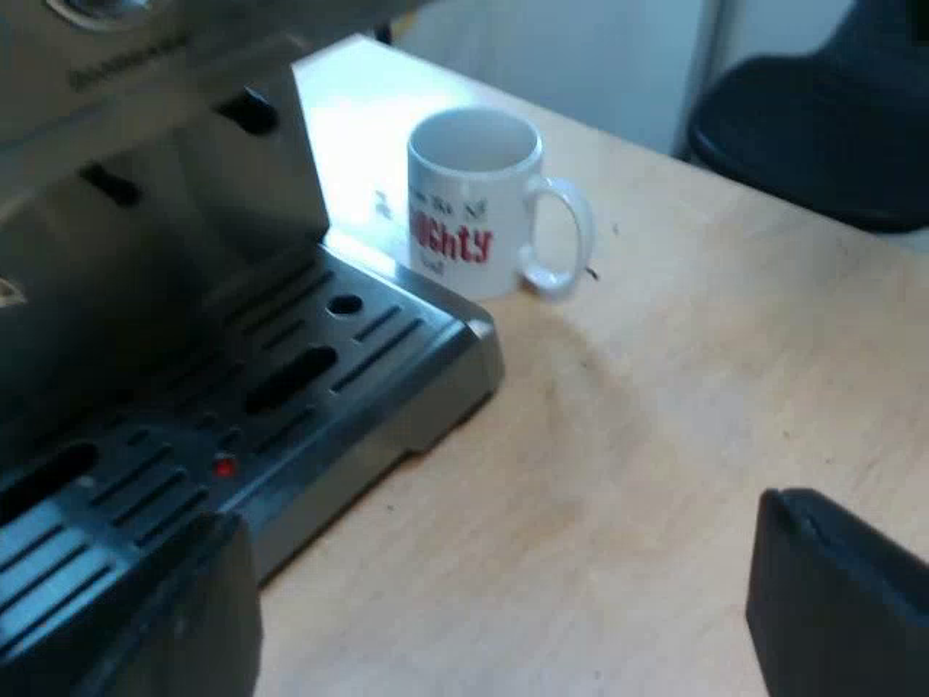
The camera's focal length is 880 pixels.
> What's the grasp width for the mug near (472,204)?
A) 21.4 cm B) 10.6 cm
B
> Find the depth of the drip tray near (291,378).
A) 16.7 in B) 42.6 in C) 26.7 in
A
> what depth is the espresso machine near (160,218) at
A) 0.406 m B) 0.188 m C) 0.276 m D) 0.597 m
A
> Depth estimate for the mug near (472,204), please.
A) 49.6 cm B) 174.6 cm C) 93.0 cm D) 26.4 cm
A
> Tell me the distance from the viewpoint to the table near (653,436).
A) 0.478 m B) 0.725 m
A
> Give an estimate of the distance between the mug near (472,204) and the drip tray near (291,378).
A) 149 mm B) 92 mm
A
